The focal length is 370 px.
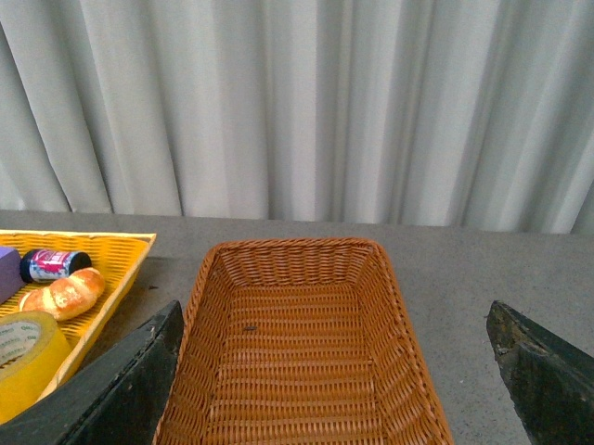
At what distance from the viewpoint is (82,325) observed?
460 mm

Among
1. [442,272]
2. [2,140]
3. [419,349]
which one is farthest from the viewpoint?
[2,140]

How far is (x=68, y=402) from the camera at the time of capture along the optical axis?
6.3cm

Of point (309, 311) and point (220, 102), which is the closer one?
point (309, 311)

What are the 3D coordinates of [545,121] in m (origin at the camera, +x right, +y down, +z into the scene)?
(0.395, -0.168, 0.585)

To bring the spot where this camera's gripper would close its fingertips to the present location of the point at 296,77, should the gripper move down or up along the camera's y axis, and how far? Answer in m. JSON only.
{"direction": "up", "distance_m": 0.263}

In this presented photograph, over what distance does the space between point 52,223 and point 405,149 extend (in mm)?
678

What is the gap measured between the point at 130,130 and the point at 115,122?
25 millimetres

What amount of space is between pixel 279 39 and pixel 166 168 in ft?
0.97

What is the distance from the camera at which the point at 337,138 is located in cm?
66.5

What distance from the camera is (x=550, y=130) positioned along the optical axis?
596mm

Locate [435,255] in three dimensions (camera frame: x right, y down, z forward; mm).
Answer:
(229, 47, 613)

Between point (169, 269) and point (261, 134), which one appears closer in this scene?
point (169, 269)

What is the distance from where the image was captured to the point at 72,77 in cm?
61.4

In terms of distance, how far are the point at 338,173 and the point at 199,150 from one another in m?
0.26

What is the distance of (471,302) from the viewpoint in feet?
1.67

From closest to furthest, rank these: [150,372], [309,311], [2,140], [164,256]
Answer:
[150,372] < [309,311] < [164,256] < [2,140]

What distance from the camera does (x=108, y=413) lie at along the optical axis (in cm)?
6.7

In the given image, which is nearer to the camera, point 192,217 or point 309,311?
point 309,311

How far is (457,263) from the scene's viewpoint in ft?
1.94

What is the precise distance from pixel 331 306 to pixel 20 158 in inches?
24.73

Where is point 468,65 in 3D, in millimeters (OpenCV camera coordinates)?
(263, -249, 564)

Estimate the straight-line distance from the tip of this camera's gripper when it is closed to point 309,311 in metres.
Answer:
0.38

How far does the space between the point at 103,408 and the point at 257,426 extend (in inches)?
12.51

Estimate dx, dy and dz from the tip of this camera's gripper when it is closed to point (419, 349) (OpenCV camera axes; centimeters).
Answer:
(10.9, 9.6, 25.3)

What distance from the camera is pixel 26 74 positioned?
1.900ft

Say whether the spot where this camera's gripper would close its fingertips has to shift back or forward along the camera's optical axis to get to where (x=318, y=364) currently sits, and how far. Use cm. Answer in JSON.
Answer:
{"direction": "forward", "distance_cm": 30.2}
